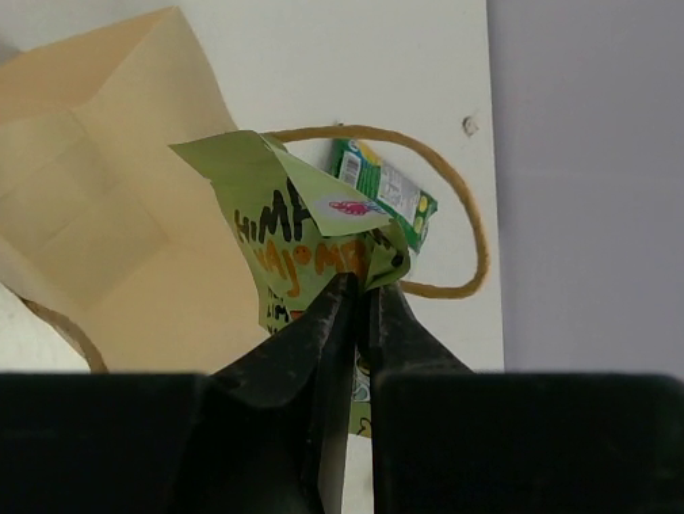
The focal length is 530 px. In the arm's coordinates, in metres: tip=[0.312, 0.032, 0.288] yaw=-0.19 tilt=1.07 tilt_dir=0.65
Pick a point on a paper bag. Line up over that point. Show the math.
Paper bag: at (86, 214)
Where the gripper would land: (39, 206)
Offset right in the image ~ 0.026 m
Offset up in the image ~ -0.008 m
Image right, in the arm's axes = (cos(yaw), sin(yaw)) = (cos(-0.19), sin(-0.19)) = (0.982, -0.189)
Image up, in the arm's axes = (-sin(yaw), cos(yaw)) = (0.189, 0.982)
Move = offset right * image right + offset up * image up = 0.026 * (0.982, -0.189) + (-0.008) * (0.189, 0.982) = (0.024, -0.013) m
Target = tip + move = (0.312, 0.032) + (0.024, -0.013) = (0.336, 0.019) m
Length of the move = sqrt(0.024**2 + (-0.013)**2) = 0.027 m
Already lined up (within 0.02 m)? 0.027 >= 0.02, so no
